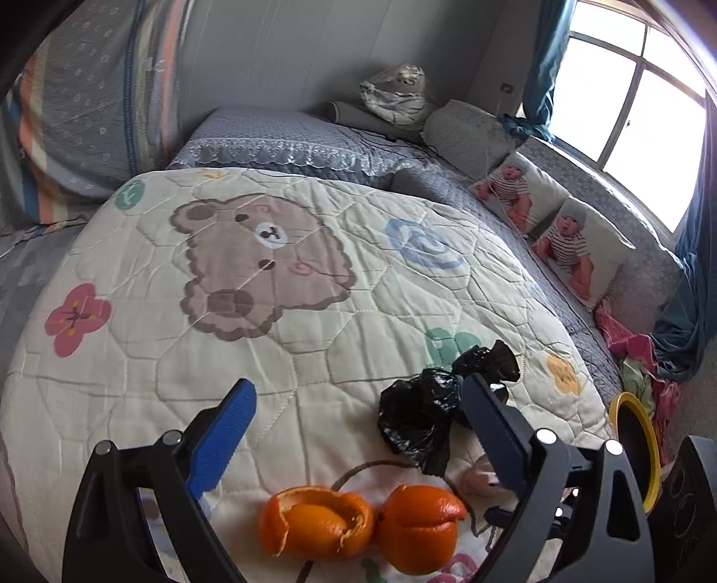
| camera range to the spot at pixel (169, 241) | 24.5cm |
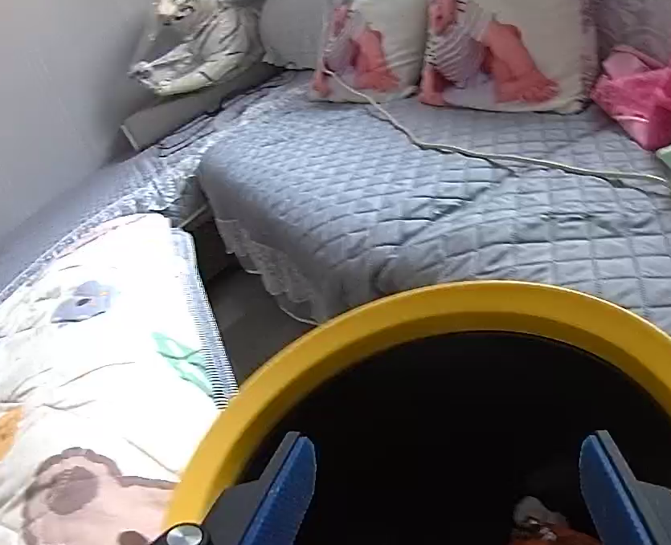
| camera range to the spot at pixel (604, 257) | 38.8cm |
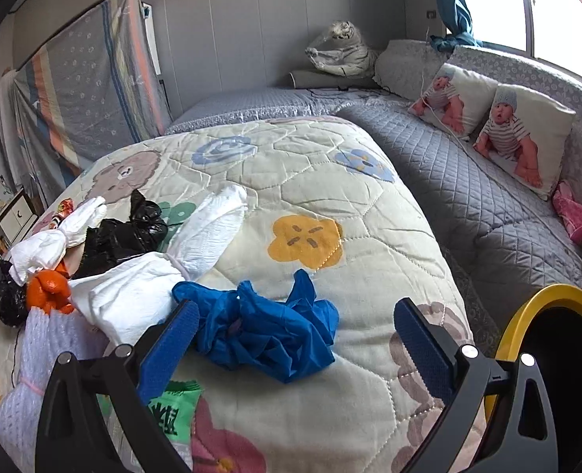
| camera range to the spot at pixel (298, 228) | 20.7cm |
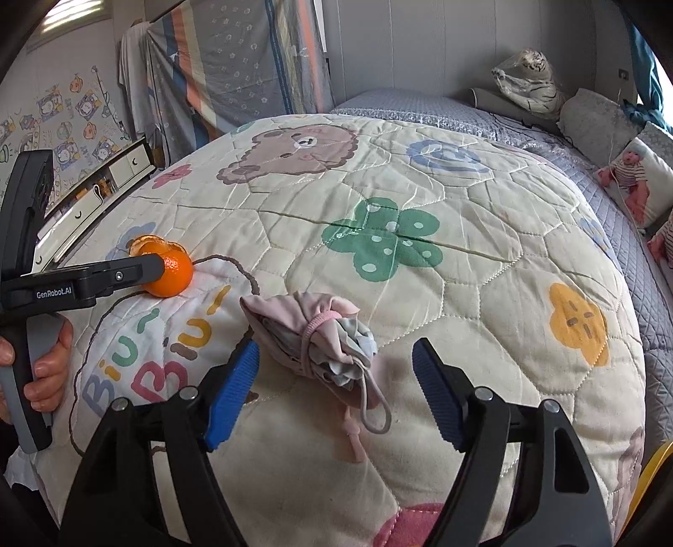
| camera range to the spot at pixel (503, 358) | 11.7cm |
